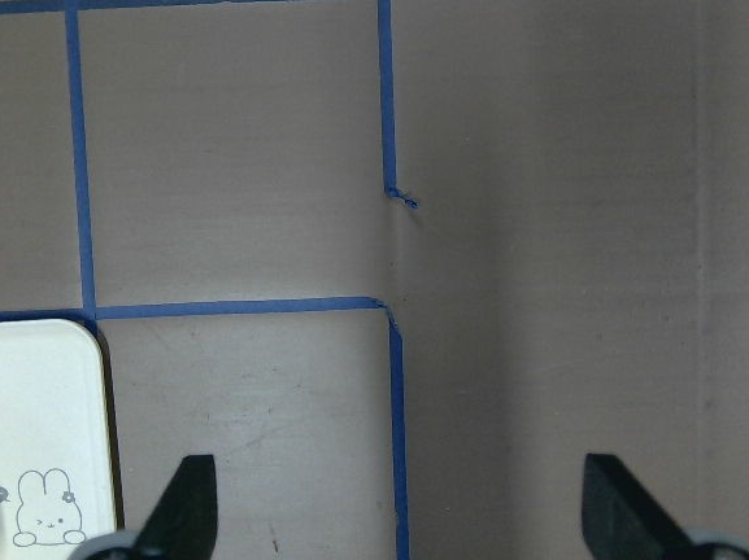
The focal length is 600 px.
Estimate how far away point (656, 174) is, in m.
0.467
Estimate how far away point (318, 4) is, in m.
0.461
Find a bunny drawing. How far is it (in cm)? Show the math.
Location: (48, 517)
Edge pixels: (18, 509), (76, 506)
Span in pixels = sqrt((76 - 18)^2 + (509 - 506)^2) = 58 px
True span: about 4.8 cm
Distance from the camera = focal length * true span / span in pixels = 600 * 4.8 / 58 = 49.7 cm
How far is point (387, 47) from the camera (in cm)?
46.2
